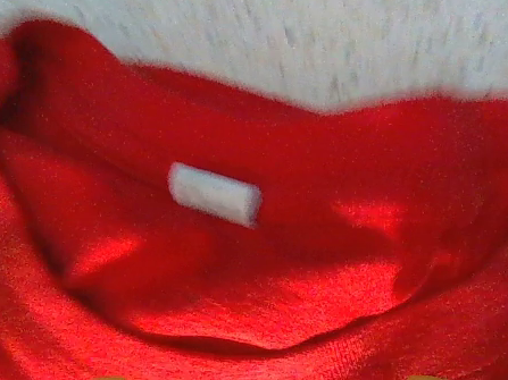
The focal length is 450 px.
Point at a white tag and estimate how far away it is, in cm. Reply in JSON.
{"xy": [215, 194], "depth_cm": 12.2}
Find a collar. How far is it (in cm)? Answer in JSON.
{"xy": [268, 378], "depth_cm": 11.5}
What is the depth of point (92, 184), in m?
0.129
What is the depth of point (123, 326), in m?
0.120
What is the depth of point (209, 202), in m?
0.123
